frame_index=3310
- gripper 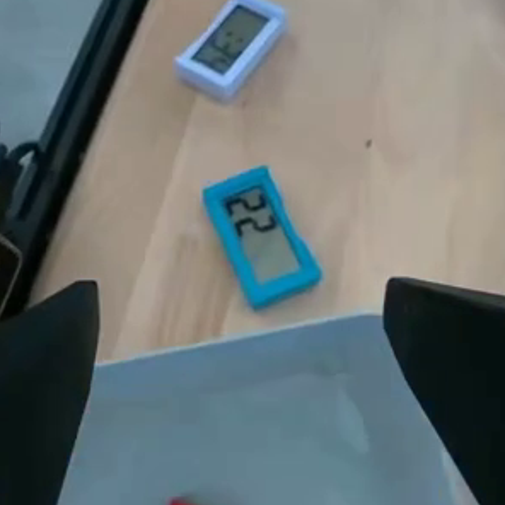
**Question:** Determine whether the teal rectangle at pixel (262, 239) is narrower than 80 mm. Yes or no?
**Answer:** yes

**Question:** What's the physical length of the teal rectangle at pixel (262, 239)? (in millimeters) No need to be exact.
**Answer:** 63 mm

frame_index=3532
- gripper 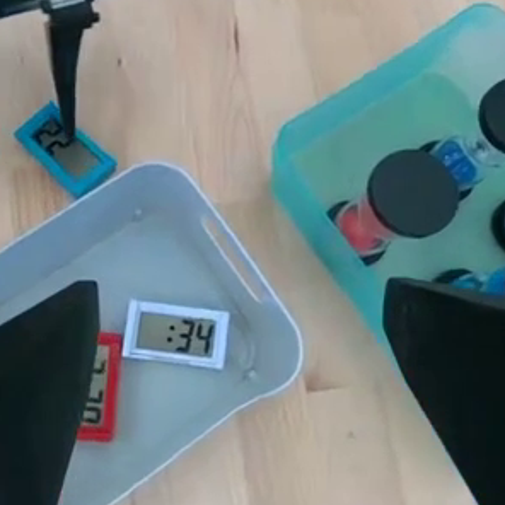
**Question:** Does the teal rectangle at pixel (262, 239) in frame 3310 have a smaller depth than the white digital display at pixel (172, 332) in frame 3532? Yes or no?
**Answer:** yes

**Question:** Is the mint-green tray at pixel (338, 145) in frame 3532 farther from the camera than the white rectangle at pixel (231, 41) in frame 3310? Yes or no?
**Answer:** yes

